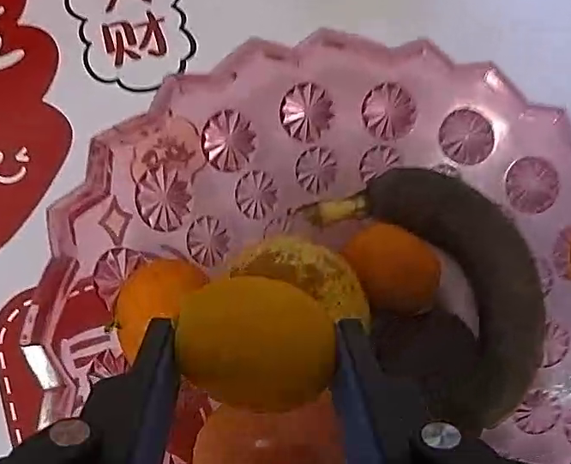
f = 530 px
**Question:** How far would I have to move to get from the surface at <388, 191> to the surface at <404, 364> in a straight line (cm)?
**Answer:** 8.8 centimeters

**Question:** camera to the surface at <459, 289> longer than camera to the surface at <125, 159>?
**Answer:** yes

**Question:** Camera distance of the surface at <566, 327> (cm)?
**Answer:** 22.5 centimeters

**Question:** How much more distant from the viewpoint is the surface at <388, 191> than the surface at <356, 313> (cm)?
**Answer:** 5.2 centimeters

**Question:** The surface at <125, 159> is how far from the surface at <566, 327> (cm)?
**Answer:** 21.6 centimeters

